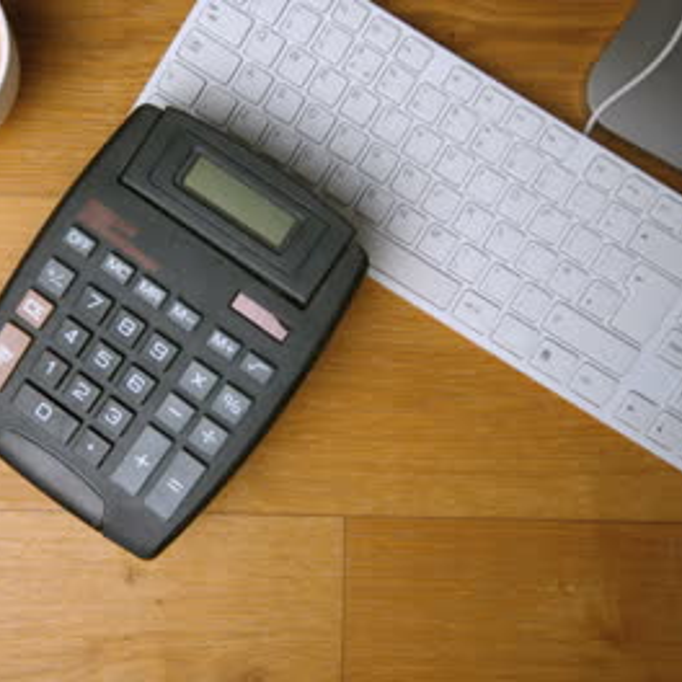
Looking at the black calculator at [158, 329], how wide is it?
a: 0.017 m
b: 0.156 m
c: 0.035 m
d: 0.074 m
b
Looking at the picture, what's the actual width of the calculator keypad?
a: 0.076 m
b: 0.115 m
b
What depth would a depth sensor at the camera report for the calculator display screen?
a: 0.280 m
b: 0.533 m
b
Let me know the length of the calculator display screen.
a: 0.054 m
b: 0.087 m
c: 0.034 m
a
